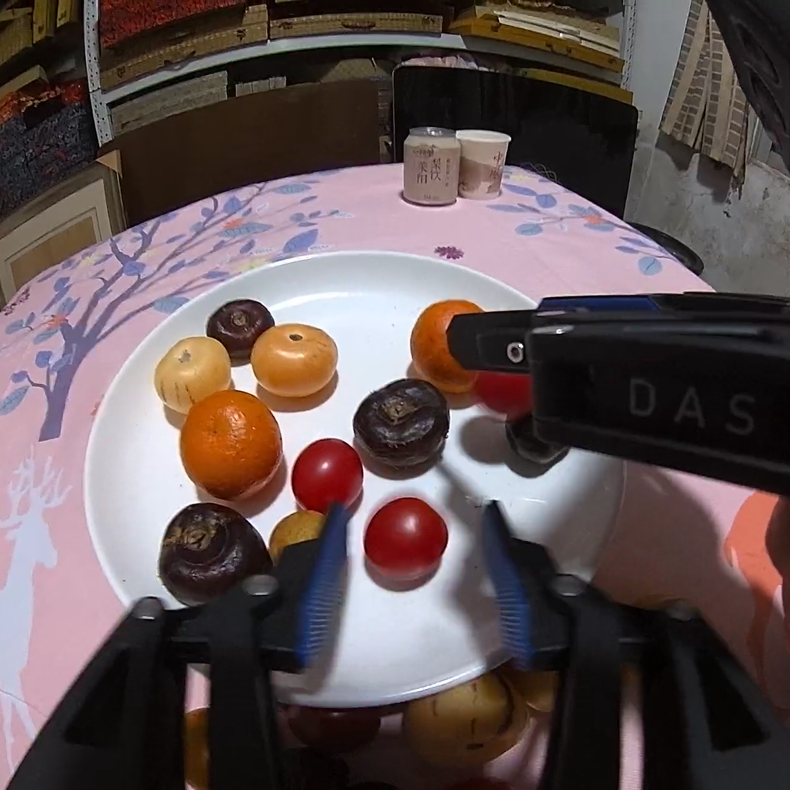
Suppose someone rolled the red tomato seen at <329, 469> directly at the dark chestnut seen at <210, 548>. Would it head toward the left or right of the photo?

left

To bring the red tomato seen at <329, 469> toward the dark chestnut, should the gripper drag it rightward in the image?

no

